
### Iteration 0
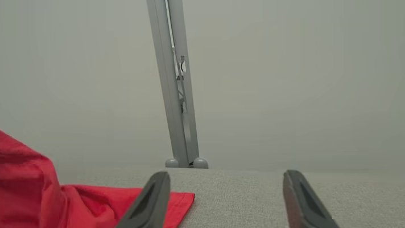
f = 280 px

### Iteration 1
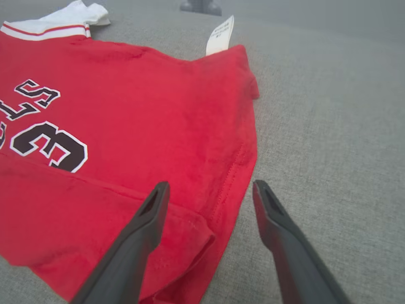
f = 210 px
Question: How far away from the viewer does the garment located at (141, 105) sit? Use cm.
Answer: Roughly 20.2 cm

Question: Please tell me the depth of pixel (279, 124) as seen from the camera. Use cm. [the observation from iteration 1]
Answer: Roughly 18.5 cm

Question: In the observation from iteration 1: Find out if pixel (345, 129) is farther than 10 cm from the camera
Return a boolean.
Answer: True

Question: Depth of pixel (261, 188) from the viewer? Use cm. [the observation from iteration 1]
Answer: Roughly 9.8 cm

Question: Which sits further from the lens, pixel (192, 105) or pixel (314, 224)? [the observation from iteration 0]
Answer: Pixel (192, 105)

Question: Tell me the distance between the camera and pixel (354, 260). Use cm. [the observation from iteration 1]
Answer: Roughly 12.4 cm

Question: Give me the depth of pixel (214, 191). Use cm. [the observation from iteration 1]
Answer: Roughly 14.8 cm

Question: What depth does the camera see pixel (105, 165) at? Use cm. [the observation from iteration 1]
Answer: Roughly 17.0 cm

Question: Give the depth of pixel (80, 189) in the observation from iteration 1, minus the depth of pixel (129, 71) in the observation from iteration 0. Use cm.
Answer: -54.3 cm

